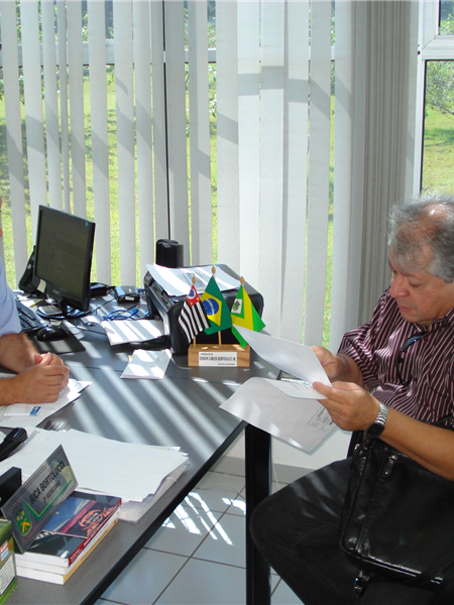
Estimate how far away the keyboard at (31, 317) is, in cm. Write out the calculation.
Edges: (16, 300), (46, 326)
True size ≈ 15.1 cm
Apparent size = √((46 − 16)² + (326 − 300)²) = 40 px
Focal length ≈ 670 px
Distance = focal length × true size / apparent size = 670 × 15.1 / 40 = 252.9 cm
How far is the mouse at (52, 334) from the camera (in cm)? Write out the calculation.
Edges: (36, 336), (67, 331)
True size ≈ 11.3 cm
Apparent size = √((67 − 36)² + (336 − 331)²) = 31 px
Distance = focal length × true size / apparent size = 670 × 11.3 / 31 = 244.2 cm
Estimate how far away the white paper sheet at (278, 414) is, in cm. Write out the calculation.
Edges: (238, 388), (327, 436)
True size ≈ 25.6 cm
Apparent size = √((327 − 238)² + (436 − 388)²) = 101 px
Distance = focal length × true size / apparent size = 670 × 25.6 / 101 = 169.8 cm
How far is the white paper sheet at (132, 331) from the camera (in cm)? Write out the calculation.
Edges: (105, 333), (163, 331)
True size ≈ 20.3 cm
Apparent size = √((163 − 105)² + (333 − 331)²) = 58 px
Distance = focal length × true size / apparent size = 670 × 20.3 / 58 = 234.5 cm
